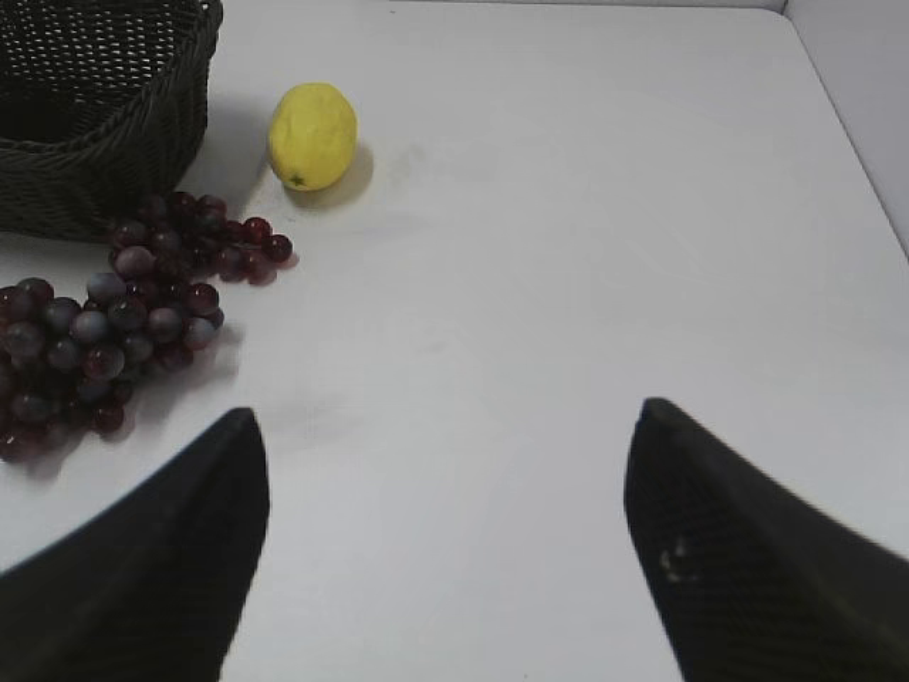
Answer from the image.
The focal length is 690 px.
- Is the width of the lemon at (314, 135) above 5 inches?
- no
